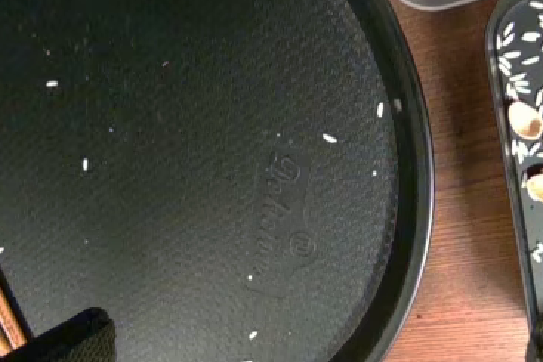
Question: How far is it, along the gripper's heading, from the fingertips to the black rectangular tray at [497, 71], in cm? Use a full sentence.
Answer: In the gripper's forward direction, the gap from the tips to the black rectangular tray at [497, 71] measures 13.8 cm.

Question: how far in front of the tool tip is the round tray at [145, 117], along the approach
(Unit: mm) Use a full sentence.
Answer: Only counting the approach direction, the round tray at [145, 117] is forward of the fingertip plane by 167 mm.

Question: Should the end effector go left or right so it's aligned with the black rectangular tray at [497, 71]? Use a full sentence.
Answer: To reach the black rectangular tray at [497, 71], the hand has to go right.

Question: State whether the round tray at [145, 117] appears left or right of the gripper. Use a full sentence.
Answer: Horizontally, the round tray at [145, 117] is offset from the gripper to the left.

